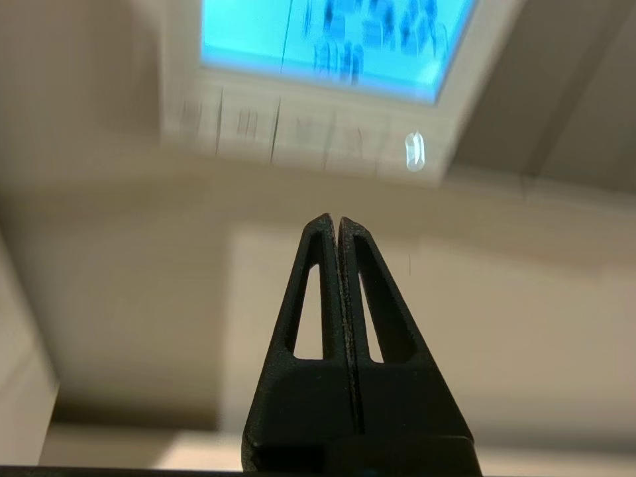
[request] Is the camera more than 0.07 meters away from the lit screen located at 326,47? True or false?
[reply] True
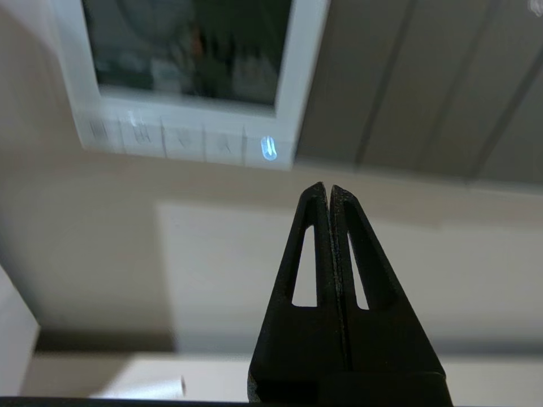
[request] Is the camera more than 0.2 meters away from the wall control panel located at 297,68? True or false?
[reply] False
